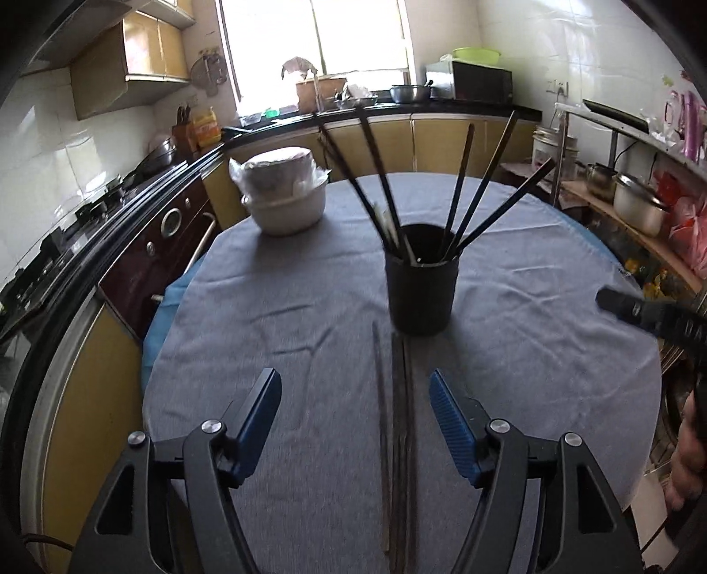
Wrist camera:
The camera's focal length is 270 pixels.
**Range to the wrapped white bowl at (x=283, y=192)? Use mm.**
446

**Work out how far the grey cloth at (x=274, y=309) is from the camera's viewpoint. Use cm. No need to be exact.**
37

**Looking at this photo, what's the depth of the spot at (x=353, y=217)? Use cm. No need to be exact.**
54

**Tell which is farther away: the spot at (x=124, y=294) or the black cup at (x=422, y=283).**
spot at (x=124, y=294)

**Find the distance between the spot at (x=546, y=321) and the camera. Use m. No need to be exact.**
0.28

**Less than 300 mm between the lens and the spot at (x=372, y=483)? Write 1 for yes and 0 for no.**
1

